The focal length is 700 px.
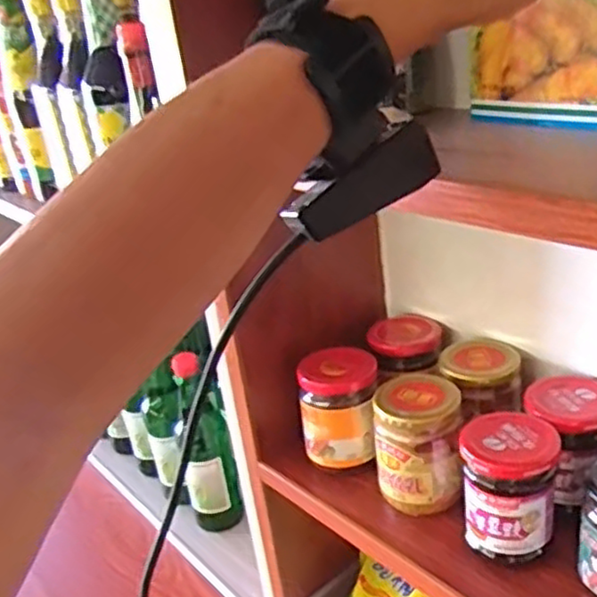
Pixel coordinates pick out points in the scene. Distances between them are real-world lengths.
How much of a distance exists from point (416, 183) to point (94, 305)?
16.0 cm

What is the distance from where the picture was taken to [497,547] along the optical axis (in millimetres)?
455

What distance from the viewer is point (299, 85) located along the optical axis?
25.3 centimetres

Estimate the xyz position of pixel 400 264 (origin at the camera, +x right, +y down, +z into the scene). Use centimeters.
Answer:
(9.7, -3.0, 64.6)

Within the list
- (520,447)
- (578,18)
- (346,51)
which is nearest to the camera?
(346,51)

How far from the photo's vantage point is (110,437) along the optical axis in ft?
3.589

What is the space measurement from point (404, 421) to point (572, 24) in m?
0.273

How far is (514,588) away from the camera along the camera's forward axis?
0.458 m

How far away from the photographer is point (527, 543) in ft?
1.469

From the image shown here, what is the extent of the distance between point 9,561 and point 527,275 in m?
0.460

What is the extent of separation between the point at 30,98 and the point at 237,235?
2.225ft

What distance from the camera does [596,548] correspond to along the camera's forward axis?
40.5 cm

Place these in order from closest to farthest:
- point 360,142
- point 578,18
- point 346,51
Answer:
point 346,51
point 360,142
point 578,18

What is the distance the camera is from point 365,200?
0.995 feet

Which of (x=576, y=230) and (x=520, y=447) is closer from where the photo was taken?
(x=576, y=230)

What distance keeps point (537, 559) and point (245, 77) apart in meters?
0.379

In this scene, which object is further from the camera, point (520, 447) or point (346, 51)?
point (520, 447)

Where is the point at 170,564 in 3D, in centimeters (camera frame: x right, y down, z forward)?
(-16.4, 34.6, 89.2)

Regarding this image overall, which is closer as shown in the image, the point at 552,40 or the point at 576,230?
the point at 576,230

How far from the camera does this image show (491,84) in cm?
46.3

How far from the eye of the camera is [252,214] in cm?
24.9

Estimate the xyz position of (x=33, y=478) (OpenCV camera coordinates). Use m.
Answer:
(-0.078, 0.054, 0.209)

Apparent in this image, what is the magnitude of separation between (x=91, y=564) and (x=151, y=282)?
74.3 cm
